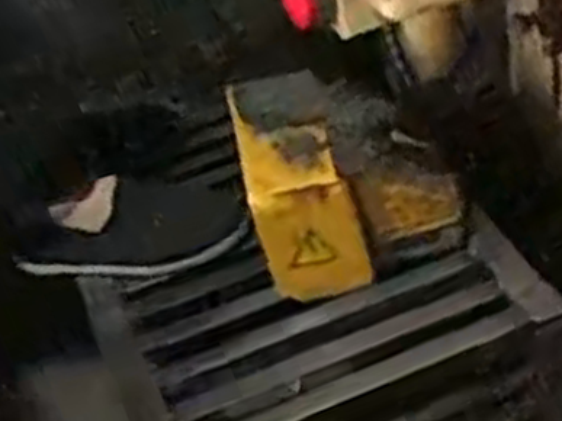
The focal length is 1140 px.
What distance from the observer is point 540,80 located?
133.8 centimetres

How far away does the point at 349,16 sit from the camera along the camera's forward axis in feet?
3.237

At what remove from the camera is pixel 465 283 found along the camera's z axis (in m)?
1.211

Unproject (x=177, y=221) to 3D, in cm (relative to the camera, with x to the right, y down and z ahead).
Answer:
(-12.3, 1.5, 140.6)

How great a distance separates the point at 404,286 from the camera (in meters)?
1.203

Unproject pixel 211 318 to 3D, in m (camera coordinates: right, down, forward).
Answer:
(-0.073, 0.116, 1.224)

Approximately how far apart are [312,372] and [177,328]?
17.1 centimetres

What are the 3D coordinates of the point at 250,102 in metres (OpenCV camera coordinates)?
(-0.032, -0.119, 1.291)

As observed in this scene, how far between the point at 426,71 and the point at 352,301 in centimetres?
33.5

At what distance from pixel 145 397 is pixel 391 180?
33.4 cm

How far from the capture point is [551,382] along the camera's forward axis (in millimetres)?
1261

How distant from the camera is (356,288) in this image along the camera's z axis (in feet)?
3.963

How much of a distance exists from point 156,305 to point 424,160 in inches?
13.43

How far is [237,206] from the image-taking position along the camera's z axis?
143.3cm

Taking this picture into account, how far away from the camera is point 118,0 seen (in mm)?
1272

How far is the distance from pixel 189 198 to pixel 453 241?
1.148ft

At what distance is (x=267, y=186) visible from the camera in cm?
116.5
